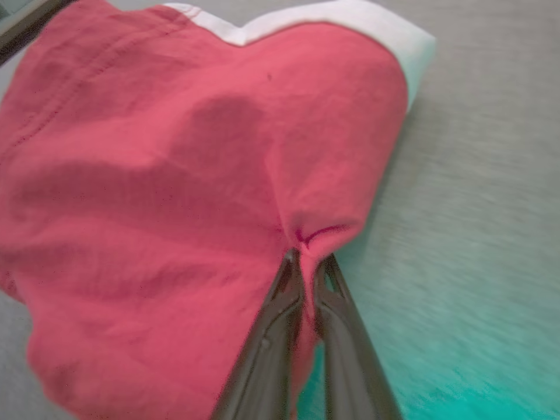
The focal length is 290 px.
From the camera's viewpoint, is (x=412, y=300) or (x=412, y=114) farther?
(x=412, y=114)

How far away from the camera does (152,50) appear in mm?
155

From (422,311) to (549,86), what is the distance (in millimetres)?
111

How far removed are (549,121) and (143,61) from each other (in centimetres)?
18.2

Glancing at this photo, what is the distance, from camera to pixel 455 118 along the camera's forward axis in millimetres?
116

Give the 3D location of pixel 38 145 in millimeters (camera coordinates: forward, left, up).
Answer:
(142, 112, 30)

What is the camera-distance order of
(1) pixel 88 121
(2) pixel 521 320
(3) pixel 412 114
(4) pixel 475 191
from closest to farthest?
(2) pixel 521 320
(4) pixel 475 191
(3) pixel 412 114
(1) pixel 88 121

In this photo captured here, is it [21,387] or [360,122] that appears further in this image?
[21,387]

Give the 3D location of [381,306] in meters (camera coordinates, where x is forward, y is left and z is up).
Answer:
(0.090, -0.033, -0.032)

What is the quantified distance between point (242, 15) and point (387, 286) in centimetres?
21.9

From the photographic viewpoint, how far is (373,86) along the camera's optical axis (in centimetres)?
10.2

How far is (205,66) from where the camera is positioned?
5.79 inches

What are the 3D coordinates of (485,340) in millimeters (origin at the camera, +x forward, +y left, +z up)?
(76, -61, -38)

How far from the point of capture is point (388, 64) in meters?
0.104

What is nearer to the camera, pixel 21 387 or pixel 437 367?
pixel 437 367

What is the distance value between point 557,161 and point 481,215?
0.036 meters

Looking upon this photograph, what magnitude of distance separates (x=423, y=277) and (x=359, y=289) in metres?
0.021

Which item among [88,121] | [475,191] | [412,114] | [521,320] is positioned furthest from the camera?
[88,121]

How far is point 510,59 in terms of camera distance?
0.125 meters

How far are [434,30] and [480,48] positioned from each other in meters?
0.028

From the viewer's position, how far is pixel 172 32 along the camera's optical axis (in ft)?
0.535

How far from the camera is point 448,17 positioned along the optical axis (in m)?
0.154

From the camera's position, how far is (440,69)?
13.3 centimetres
